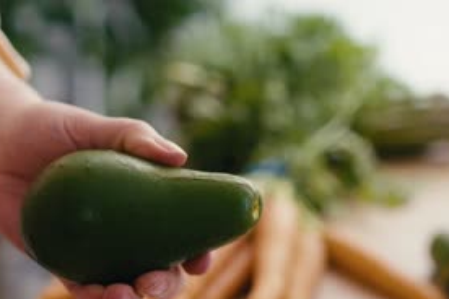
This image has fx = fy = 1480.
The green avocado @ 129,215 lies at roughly 30 in from the camera.
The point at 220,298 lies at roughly 41 in from the camera.
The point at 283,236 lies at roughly 43 in from the camera.
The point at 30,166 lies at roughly 33 in from the camera.
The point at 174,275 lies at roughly 31 in from the camera.
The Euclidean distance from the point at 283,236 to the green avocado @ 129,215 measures 14 in.
